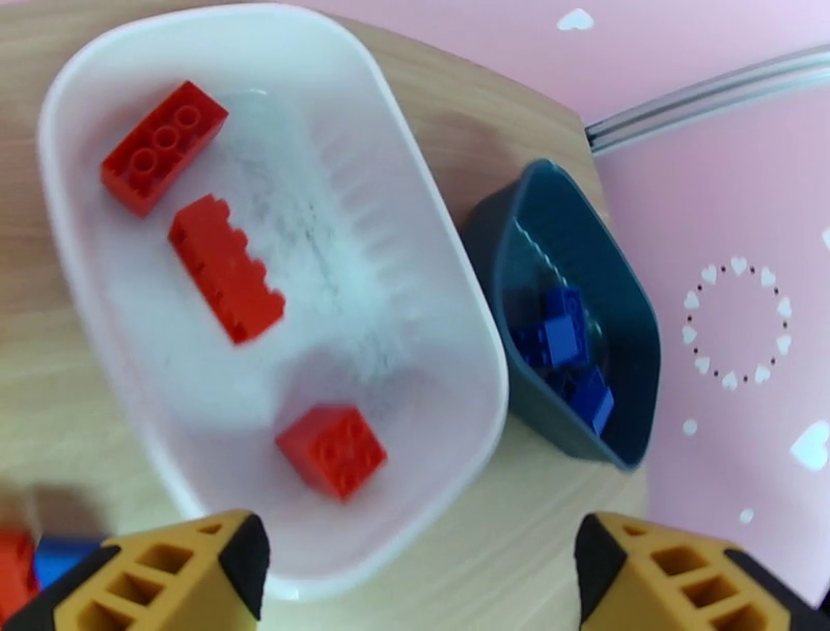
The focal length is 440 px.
If a torch held at the camera lights two identical objects, which ends up lit more strongly, the red lego at (142, 167) or the blue lego at (563, 301)?
Answer: the red lego
If you walked around to the far side and faced the camera, would the blue lego at (563, 301) be on your right or left relative to the red lego at (142, 167)?
Answer: left
Viewed from the camera, which direction does the blue lego at (563, 301) move if it trades places with the red lego at (142, 167): right or left?
Answer: left
Compared with the red lego at (142, 167), does the blue lego at (563, 301) need the focus ring turned more toward minimum focus?
Answer: no
